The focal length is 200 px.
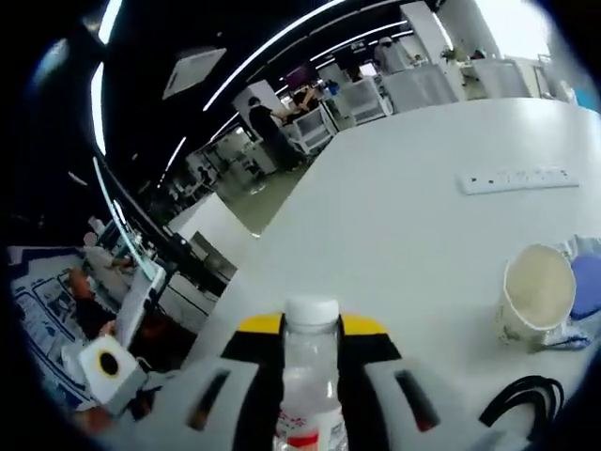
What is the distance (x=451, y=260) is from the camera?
7.49 inches

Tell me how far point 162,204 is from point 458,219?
586.8 cm

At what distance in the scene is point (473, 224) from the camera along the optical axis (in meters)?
0.199

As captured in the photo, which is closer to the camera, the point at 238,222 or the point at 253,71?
the point at 238,222

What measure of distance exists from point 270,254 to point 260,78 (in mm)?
5962

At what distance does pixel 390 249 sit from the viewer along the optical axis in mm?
258

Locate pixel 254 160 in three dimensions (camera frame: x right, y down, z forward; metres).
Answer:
(-1.220, -1.504, 4.067)

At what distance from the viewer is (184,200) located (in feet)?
15.318

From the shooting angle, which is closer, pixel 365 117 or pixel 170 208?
pixel 365 117

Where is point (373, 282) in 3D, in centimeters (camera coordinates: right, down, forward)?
(8.2, 6.9, 23.7)

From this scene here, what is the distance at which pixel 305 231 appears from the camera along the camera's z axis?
0.402 meters

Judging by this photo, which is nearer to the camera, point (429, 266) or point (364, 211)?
point (429, 266)

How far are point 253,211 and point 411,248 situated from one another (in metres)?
2.960

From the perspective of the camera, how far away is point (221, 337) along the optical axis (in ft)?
0.964

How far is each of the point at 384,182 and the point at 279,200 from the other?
246.8 centimetres

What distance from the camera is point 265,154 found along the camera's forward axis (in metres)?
3.776

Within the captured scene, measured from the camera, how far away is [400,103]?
932 millimetres
